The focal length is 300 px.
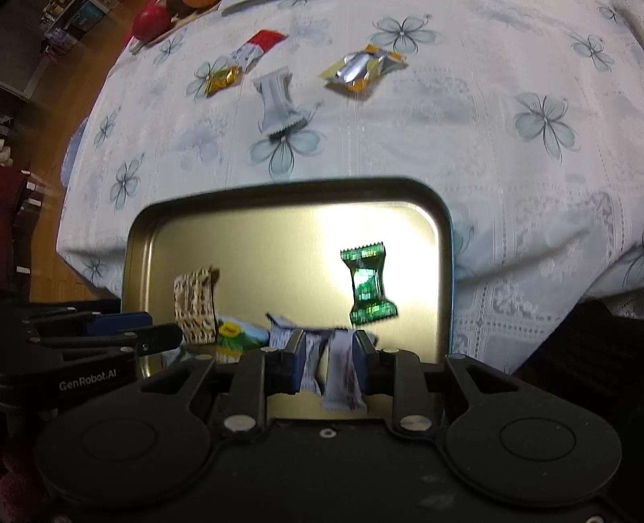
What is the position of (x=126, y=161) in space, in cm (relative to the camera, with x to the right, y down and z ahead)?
(-29.4, -14.8, 34.4)

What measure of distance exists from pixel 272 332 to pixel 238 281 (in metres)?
0.066

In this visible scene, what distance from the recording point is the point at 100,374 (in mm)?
102

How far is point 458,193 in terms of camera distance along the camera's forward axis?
218 millimetres

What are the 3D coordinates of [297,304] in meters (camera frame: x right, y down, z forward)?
(-0.026, 0.033, 0.241)

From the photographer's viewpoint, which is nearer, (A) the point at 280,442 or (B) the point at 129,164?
(A) the point at 280,442

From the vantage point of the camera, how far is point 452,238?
0.182m

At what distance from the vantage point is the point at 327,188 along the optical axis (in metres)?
0.227

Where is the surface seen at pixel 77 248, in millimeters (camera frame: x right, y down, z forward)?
(-418, -24, 365)

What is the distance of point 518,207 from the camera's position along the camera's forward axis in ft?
0.650

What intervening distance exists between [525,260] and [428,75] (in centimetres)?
19.3

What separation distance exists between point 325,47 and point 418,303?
0.949 feet

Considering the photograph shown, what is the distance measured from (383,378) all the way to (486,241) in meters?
0.160

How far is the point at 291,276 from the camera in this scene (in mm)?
246

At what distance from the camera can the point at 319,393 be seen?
211mm

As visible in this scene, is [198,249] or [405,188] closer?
[405,188]

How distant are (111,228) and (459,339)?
44.0 centimetres

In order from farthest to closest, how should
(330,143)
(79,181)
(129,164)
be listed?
(79,181) → (129,164) → (330,143)

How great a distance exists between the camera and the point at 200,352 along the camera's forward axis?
0.849 feet

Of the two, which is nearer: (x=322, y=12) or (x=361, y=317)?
(x=361, y=317)

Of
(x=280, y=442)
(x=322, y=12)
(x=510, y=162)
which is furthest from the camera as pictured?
(x=322, y=12)

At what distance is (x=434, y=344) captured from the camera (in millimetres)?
208

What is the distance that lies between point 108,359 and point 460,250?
0.775ft
